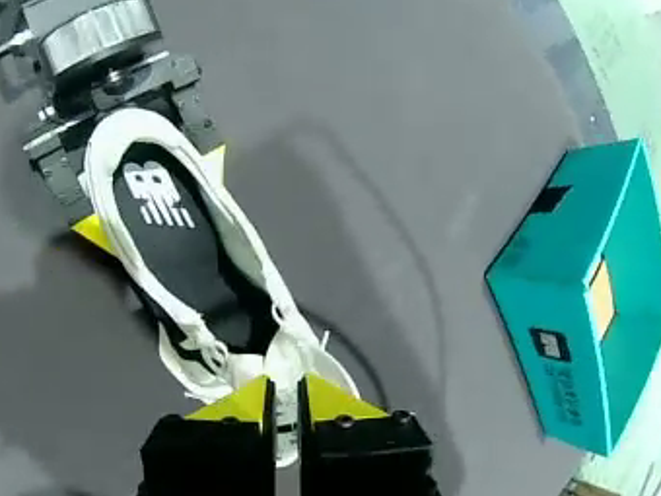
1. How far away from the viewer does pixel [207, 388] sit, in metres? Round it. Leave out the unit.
0.32
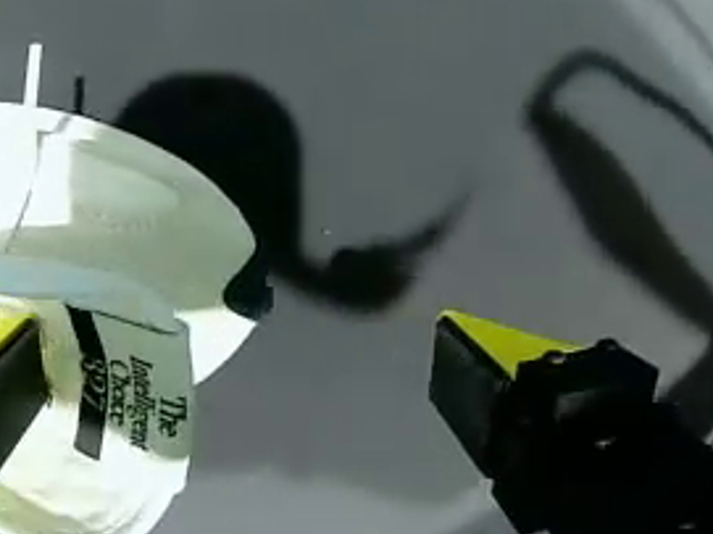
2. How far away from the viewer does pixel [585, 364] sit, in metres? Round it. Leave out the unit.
0.08
